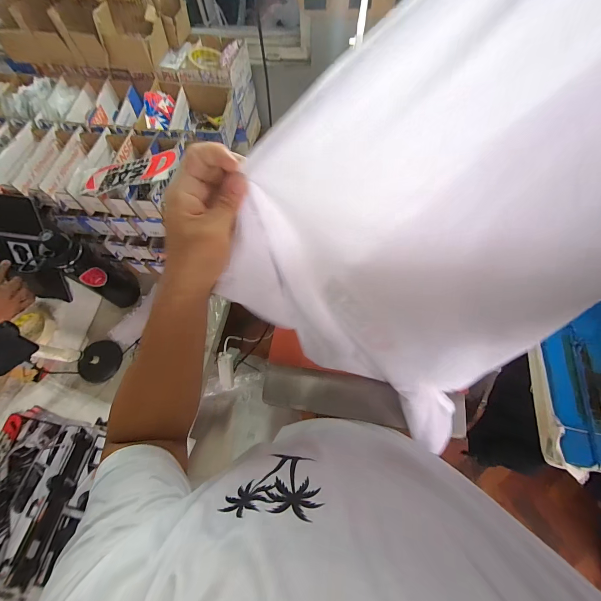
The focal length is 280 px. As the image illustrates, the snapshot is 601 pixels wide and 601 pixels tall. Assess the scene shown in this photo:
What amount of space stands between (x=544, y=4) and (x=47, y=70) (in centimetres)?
111.9

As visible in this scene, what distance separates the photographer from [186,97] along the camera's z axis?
0.71 meters

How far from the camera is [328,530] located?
20.6 centimetres

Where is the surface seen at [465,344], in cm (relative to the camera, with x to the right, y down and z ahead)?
(21.2, 5.6, 36.4)

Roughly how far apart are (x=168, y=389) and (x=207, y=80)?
729 mm

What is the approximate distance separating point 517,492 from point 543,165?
1.61 m

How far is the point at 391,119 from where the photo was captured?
17.9 centimetres

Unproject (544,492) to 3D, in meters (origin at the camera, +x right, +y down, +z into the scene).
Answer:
(1.039, 0.820, 1.209)

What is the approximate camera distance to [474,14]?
131 mm

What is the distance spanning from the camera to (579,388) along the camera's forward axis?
0.49 metres

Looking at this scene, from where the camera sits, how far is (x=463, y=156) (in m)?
0.19

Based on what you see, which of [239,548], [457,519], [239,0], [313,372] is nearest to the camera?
[239,548]

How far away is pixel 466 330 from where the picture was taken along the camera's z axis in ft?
1.11

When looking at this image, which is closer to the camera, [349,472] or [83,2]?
[349,472]

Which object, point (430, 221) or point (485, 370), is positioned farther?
point (485, 370)

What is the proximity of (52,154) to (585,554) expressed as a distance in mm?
2211

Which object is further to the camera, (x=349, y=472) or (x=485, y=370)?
(x=485, y=370)

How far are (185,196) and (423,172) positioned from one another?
18.6cm

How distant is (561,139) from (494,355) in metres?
0.28

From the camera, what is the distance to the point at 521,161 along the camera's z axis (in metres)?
0.18

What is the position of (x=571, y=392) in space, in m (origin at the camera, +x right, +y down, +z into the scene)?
(0.470, 0.159, 0.492)

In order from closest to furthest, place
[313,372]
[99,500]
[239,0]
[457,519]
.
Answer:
[457,519]
[99,500]
[313,372]
[239,0]

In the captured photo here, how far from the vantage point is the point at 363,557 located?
0.622 ft
